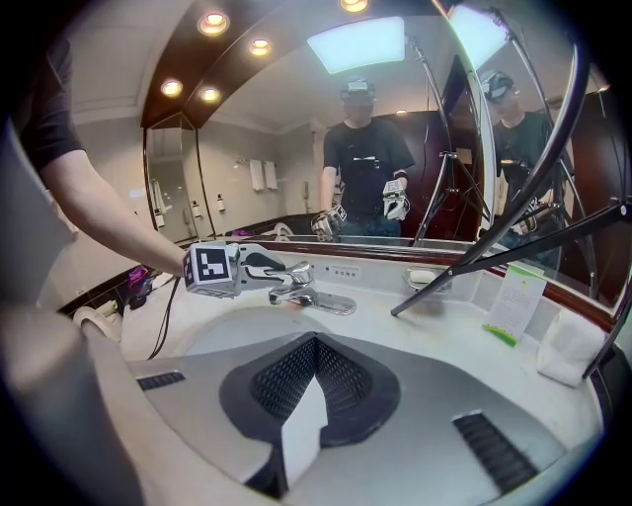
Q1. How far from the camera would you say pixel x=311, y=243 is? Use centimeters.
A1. Approximately 46.1 centimeters.

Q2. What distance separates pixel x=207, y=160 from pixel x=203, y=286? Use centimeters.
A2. I get 160.6 centimeters.

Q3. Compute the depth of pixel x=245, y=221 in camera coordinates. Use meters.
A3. 1.588 meters.

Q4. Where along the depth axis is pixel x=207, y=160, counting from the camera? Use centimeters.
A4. Estimated at 110.8 centimeters.

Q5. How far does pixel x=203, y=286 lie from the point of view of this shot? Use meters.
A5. Somewhere near 0.187 meters.

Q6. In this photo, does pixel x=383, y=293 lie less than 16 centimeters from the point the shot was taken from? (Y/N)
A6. N.

